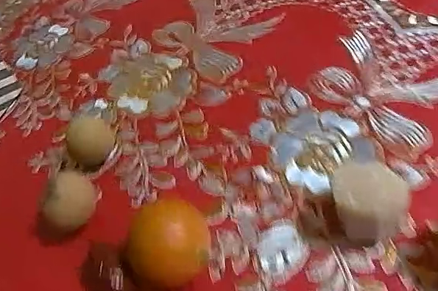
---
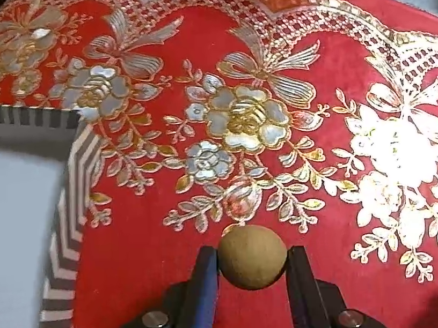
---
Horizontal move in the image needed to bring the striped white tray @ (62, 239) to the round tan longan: right.
